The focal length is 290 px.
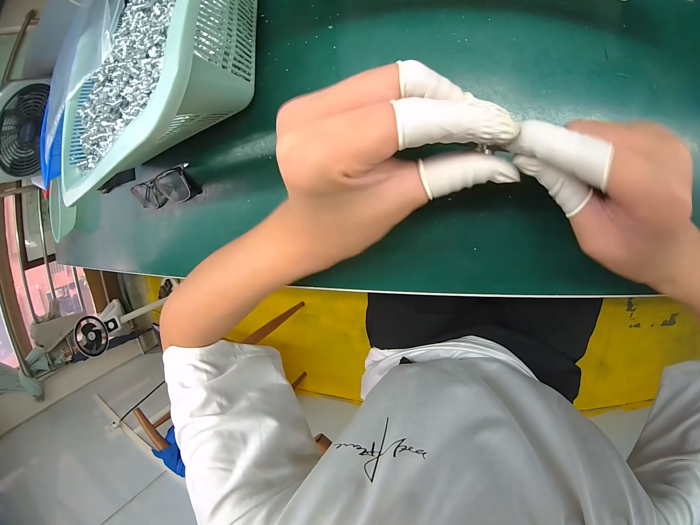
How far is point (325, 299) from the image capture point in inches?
49.69

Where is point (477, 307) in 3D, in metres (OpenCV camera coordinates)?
(0.199, 0.071, 0.426)

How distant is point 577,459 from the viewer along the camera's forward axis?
6.25 inches

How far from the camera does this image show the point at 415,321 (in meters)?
0.456

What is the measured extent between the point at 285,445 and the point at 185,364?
0.125 meters

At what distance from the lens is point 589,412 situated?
0.917m

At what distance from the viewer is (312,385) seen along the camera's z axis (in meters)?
1.425

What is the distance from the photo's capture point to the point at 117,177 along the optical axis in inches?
13.03

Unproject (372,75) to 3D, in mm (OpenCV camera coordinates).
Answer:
(8, -74, 98)

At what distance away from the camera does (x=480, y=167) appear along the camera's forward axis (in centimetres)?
11.9

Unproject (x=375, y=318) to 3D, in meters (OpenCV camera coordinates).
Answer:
(0.045, 0.099, 0.512)

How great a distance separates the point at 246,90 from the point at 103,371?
7.966ft

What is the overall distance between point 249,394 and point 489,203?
0.274 m

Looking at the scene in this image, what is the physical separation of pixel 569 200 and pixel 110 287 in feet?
8.020

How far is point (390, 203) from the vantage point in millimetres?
129

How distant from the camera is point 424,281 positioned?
0.681 ft
